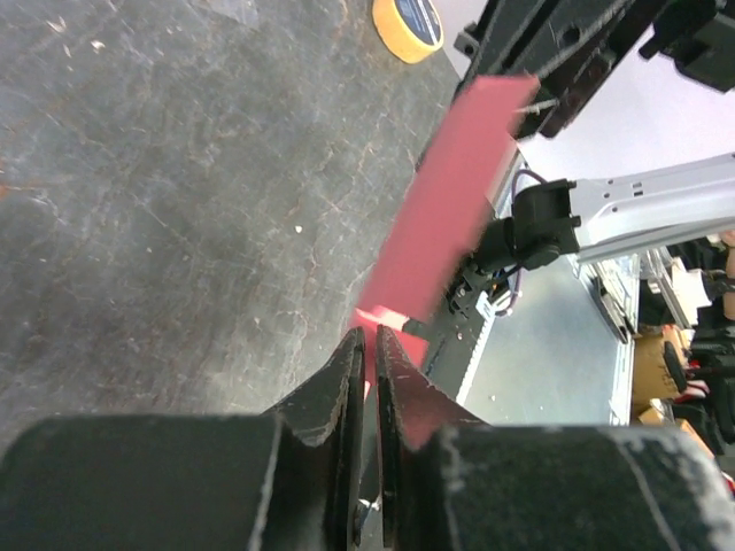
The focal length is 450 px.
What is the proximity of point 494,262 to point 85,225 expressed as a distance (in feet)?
1.45

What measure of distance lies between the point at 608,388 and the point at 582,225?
503 mm

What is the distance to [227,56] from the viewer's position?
405 mm

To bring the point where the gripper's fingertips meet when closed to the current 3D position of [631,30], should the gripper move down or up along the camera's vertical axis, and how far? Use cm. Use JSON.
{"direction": "up", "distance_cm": 13.4}

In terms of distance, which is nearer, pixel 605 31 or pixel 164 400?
pixel 605 31

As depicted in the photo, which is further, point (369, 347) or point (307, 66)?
point (307, 66)

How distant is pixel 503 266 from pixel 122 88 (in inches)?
17.65

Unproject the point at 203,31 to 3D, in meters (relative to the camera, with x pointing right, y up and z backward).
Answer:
(-0.150, 0.216, -0.393)

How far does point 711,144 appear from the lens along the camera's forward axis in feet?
2.25

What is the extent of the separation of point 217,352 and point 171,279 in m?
0.06

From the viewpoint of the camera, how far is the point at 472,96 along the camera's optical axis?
6.69 inches

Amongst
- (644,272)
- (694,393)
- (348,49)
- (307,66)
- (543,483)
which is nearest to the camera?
(543,483)

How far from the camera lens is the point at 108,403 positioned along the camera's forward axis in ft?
0.91

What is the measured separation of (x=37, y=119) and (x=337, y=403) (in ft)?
1.04

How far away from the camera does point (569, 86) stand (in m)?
0.22

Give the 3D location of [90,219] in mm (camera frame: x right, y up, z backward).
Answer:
(-188, 37, -294)

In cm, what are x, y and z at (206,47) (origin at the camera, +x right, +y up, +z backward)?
(-14.8, 20.1, -39.1)

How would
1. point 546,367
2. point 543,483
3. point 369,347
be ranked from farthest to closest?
1. point 546,367
2. point 369,347
3. point 543,483

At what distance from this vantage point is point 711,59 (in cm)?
25.9

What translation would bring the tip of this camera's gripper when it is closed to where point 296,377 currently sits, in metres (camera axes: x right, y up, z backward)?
(-0.063, -0.065, -0.230)

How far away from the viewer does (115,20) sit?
0.34 m

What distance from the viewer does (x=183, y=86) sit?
36.6 centimetres

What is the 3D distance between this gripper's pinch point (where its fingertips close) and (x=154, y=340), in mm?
217

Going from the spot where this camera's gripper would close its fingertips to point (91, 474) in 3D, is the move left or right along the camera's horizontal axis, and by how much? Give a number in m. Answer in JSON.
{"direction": "left", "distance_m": 0.018}

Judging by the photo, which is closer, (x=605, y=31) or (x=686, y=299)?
(x=605, y=31)

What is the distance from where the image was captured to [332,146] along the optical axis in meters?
0.47

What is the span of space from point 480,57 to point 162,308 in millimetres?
257
